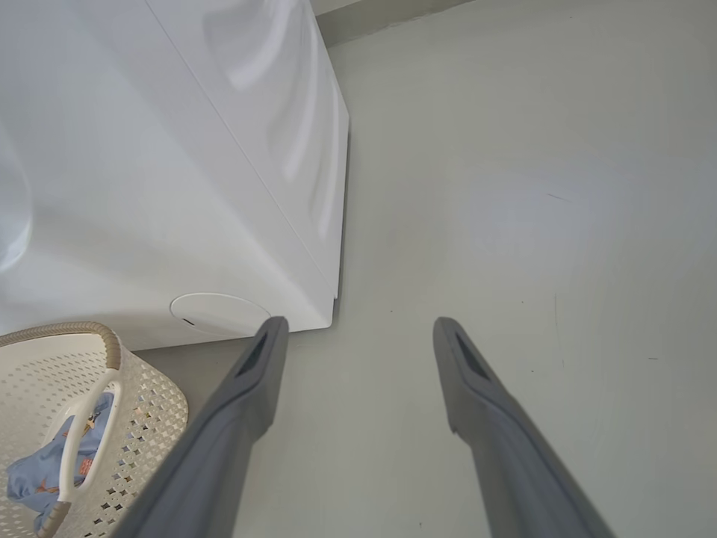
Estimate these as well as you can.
(1) Camera-to-point (157,139) range, in cm? No need to be exact.
Solution: 21 centimeters
(2) Tell me how far it is between point (398,391) and point (157,139). Measure in cm. No need to be exact.
Solution: 30 centimeters
(3) how far away is point (398,391) from the camera in this shot
Measure in cm. No need to be exact.
Solution: 37 centimeters
